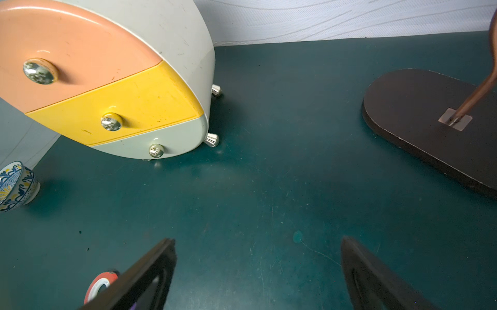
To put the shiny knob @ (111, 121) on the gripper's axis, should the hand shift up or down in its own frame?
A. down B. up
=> B
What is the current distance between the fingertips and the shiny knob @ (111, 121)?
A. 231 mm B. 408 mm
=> A
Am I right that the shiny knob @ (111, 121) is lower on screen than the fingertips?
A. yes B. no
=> B
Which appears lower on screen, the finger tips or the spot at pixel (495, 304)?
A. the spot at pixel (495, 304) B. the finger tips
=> A
